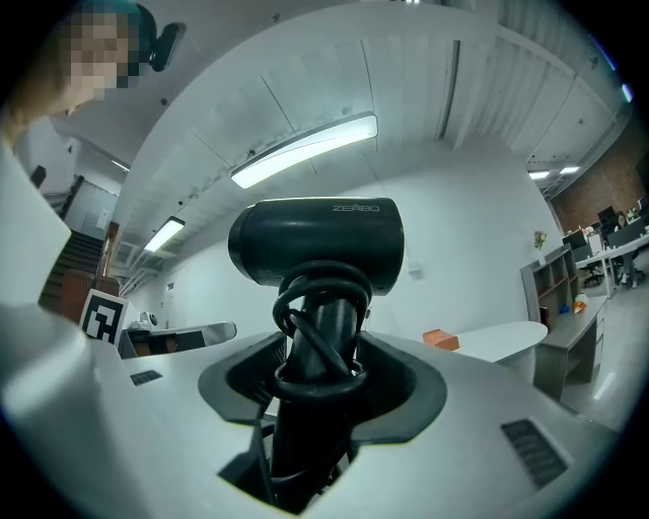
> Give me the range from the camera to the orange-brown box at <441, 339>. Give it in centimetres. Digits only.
72.3
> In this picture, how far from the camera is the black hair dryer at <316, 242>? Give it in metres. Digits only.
0.099
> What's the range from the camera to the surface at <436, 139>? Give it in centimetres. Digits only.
124.0
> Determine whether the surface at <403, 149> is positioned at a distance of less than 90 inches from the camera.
yes
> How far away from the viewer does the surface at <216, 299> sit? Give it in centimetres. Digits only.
163.1
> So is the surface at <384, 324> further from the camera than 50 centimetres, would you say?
yes
